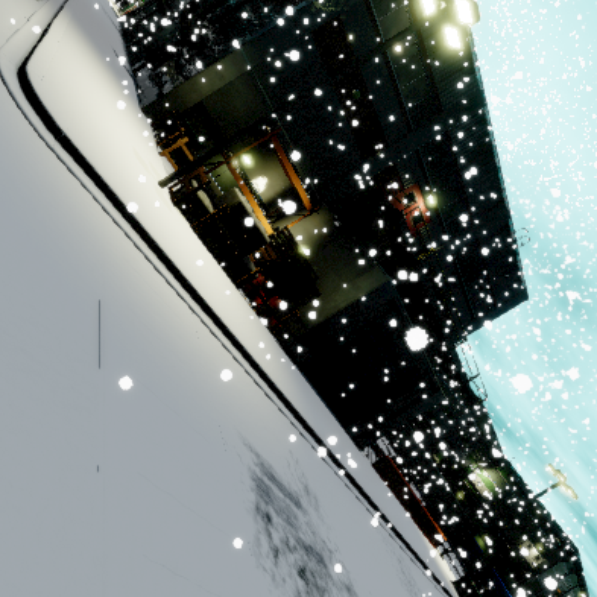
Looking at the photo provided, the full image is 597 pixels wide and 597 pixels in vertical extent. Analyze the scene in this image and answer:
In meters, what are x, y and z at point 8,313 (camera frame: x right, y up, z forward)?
(-2.62, -0.12, 4.34)

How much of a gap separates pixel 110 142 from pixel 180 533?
876 cm

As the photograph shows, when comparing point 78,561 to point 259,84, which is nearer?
point 78,561

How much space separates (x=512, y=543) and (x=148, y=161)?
8137 cm

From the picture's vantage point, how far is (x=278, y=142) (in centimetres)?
2034

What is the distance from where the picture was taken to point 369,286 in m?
18.8

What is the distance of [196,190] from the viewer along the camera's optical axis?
549 inches

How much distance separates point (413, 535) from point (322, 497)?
16.3 metres

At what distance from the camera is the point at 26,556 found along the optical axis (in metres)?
3.23

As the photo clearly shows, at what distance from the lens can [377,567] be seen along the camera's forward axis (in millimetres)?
14039

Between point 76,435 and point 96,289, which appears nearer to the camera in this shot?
point 76,435

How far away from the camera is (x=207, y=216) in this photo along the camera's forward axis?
14.6 m

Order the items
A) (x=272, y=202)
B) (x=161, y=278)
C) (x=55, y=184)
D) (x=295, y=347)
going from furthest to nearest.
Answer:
(x=272, y=202) > (x=295, y=347) > (x=161, y=278) > (x=55, y=184)

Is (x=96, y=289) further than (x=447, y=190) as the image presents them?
No

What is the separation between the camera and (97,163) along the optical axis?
8.67 metres

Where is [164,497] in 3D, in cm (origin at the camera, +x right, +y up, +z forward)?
(-141, -205, 527)

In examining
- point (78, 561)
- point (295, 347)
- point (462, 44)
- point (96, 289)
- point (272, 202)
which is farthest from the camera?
point (272, 202)

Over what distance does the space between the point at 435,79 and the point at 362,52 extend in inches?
170

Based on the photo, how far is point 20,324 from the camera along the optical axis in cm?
443

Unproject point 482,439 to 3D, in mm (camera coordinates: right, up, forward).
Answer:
(29378, -22124, 81623)

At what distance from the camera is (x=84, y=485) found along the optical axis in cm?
413

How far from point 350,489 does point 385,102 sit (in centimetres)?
1722

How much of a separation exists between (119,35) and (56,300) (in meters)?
33.0
